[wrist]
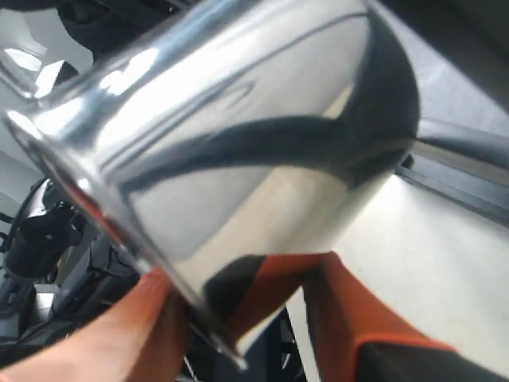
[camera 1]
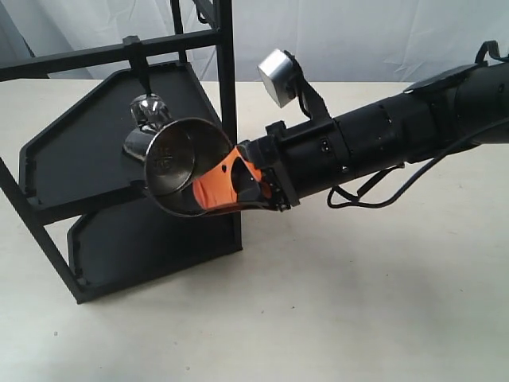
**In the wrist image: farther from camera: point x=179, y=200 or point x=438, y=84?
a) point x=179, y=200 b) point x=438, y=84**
b

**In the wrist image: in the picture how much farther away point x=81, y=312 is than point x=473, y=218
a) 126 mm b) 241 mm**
b

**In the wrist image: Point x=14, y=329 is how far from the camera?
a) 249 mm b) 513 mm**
b

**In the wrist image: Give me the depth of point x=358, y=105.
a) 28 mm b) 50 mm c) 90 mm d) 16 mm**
c

